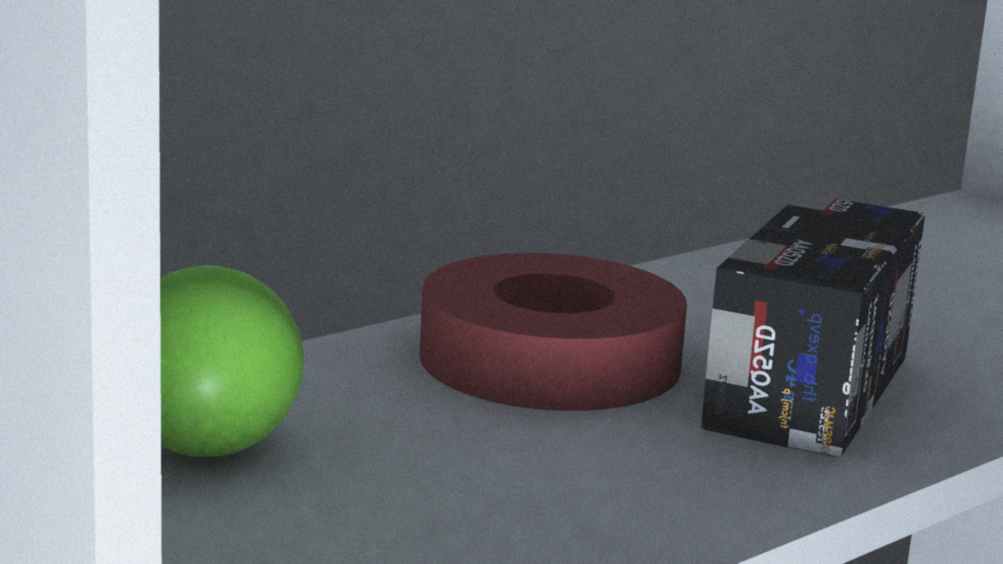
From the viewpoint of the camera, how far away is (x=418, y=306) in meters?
3.373

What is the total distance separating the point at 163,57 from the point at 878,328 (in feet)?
10.526

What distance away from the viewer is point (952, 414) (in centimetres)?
45.2

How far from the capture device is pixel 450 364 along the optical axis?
1.471ft

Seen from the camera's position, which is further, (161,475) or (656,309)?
(656,309)

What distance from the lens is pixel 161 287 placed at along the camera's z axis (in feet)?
1.274

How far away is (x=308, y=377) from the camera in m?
0.451

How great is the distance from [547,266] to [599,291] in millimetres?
19

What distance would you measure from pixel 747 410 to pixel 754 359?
0.043 ft

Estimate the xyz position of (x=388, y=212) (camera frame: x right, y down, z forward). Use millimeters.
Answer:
(-213, -131, 3352)

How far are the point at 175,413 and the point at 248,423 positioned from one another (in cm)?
1.6

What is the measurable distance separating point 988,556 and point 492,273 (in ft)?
0.995

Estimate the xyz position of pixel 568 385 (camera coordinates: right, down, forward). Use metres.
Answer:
(0.016, 0.025, 0.438)

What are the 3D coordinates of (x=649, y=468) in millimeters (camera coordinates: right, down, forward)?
(34, 43, 409)

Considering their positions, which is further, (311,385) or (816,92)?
(816,92)

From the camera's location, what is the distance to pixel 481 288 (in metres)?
0.466

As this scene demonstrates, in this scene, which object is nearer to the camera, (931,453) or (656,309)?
(931,453)

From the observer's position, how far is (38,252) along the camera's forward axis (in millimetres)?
255

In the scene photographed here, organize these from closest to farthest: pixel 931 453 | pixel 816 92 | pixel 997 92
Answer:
pixel 931 453
pixel 997 92
pixel 816 92

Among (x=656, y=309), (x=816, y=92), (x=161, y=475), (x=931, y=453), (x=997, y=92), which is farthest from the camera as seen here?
(x=816, y=92)

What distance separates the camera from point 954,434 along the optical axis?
1.442 feet

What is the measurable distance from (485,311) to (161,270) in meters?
3.287

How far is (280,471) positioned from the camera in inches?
15.63
